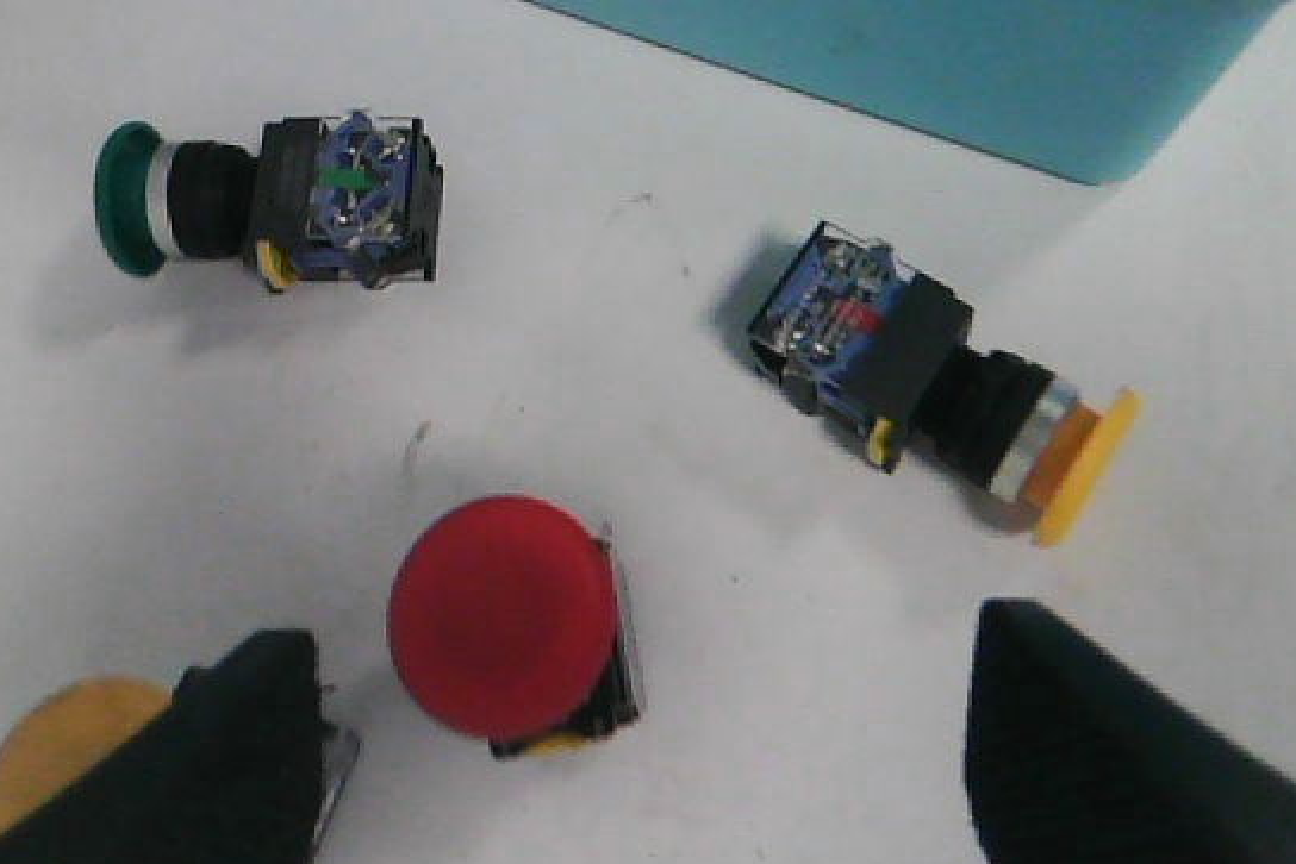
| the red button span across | 1.5 inches |
